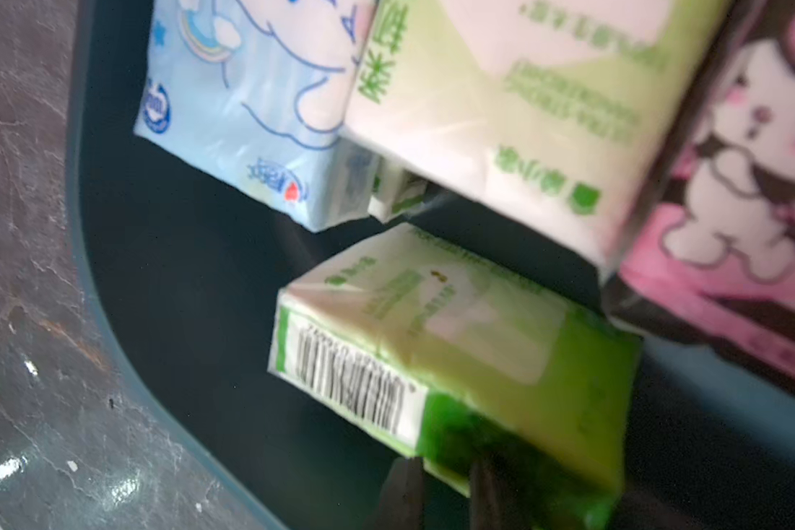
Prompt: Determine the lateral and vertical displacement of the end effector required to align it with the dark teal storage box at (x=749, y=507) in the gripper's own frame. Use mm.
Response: 77mm right, then 29mm down

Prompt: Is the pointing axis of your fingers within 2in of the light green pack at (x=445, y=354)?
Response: yes

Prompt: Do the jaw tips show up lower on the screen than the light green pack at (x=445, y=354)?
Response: yes

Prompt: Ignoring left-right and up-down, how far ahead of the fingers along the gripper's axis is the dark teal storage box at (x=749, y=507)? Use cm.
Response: 1.6cm

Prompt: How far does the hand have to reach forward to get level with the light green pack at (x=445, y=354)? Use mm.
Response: 13mm

